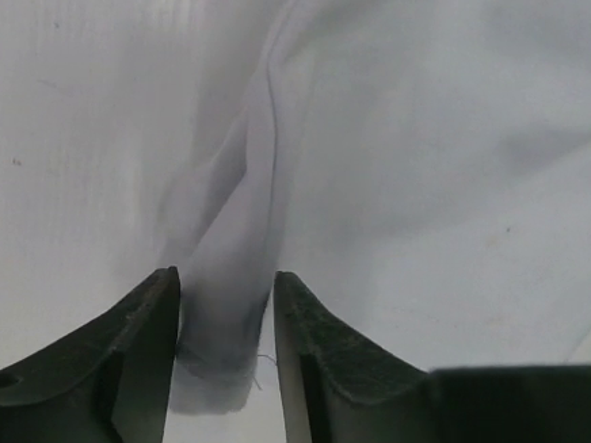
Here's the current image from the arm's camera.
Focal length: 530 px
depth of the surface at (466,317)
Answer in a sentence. The distance from the camera to the surface at (466,317) comes out to 19.6 cm.
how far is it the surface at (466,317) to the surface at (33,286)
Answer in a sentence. In the real scene, the surface at (466,317) and the surface at (33,286) are separated by 15.4 cm, point to point.
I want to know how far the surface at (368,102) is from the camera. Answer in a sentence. The surface at (368,102) has a depth from the camera of 15.9 cm.
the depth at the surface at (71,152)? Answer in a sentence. The range from the camera to the surface at (71,152) is 15.7 cm.
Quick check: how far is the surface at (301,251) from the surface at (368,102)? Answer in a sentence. The vector from the surface at (301,251) to the surface at (368,102) has a length of 5.3 cm.
